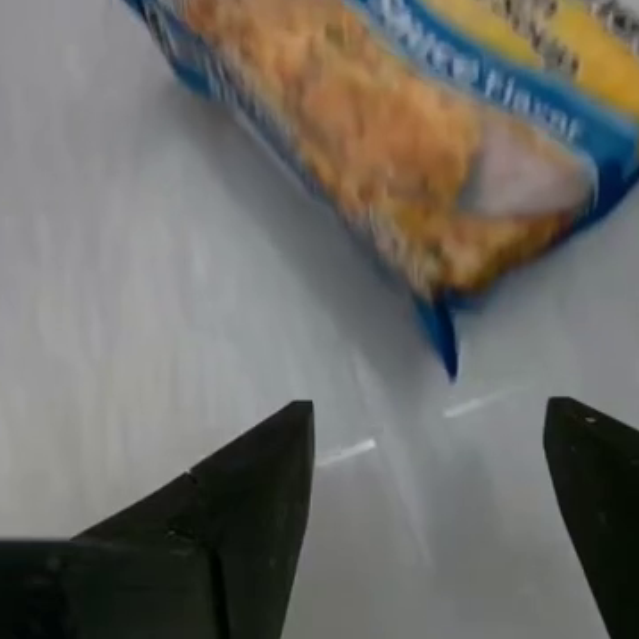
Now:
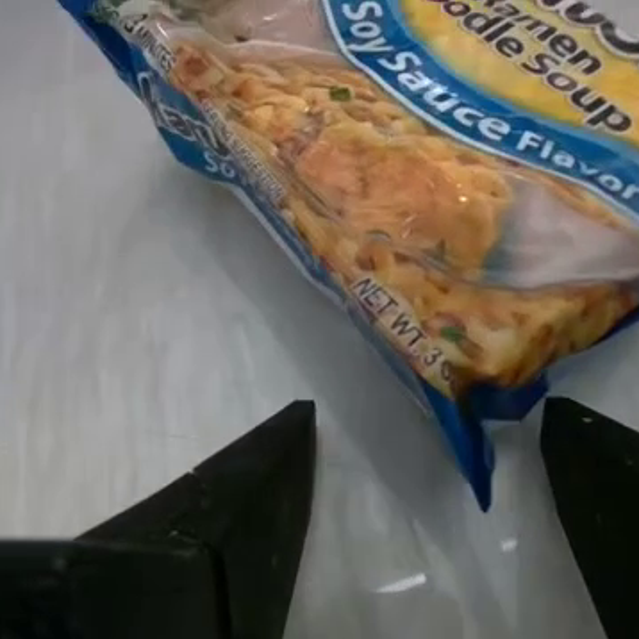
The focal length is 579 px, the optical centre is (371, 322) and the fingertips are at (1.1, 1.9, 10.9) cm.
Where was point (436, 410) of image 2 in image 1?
[419, 311]
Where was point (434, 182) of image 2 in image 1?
[418, 125]
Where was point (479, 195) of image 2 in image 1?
[453, 137]
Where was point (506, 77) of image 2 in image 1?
[477, 18]
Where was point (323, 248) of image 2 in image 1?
[332, 184]
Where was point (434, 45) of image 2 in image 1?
out of view
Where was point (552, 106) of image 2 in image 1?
[515, 47]
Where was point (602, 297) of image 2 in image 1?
[544, 222]
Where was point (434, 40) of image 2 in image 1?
out of view
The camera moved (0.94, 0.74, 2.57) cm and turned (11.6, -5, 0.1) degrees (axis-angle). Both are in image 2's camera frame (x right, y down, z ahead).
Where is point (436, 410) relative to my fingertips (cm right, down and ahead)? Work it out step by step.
Match in image 1: (419, 311)
Lens distortion: small
With the camera's turn undone = (419, 311) rotated by (-11.6, 5, -0.1) degrees = (472, 430)
Parallax in x = 472 − 436 = 36 px
Pixels from centre = 472 − 371 = 101 px
Depth = (focal length × move right − pixels from centre × move ahead) / parallax = (579 × 0.94 − 101 × 2.57) / 36 = (544.26 − 259.57) / 36 = 284.69 / 36 = 7.9 cm
Right of the camera = (x − centre x) × depth / focal length = (436 − 371) × 7.9 / 579 = 0.9 cm
Down from the camera = (y − centre y) × depth / focal length = (410 − 322) × 7.9 / 579 = 1.2 cm
From the fingertips = (right, down, depth) − fingertips = (0.9, 1.2, 7.9) − (1.1, 1.9, 10.9) = (-0.2, -0.7, -3.0) cm
Between the fingers? maybe
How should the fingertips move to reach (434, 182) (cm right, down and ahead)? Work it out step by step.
Match in image 1: (418, 125)
Lens distortion: small
With the camera's turn undone = (418, 125) rotated by (-11.6, 5, -0.1) degrees = (466, 248)
Parallax in y = 248 − 182 = 66 px
Pixels from centre = 248 − 322 = -74 px
Depth = (focal length × move down − pixels from centre × move ahead) / parallax = (579 × 0.74 − (-74) × 2.57) / 66 = (428.46 − (-190.18)) / 66 = 618.64 / 66 = 9.4 cm
Right of the camera = (x − centre x) × depth / focal length = (434 − 371) × 9.4 / 579 = 1.0 cm
Down from the camera = (y − centre y) × depth / focal length = (182 − 322) × 9.4 / 579 = -2.3 cm
From the fingertips = (right, down, depth) − fingertips = (1.0, -2.3, 9.4) − (1.1, 1.9, 10.9) = (-0.1, -4.2, -1.5) cm
Between the fingers? no
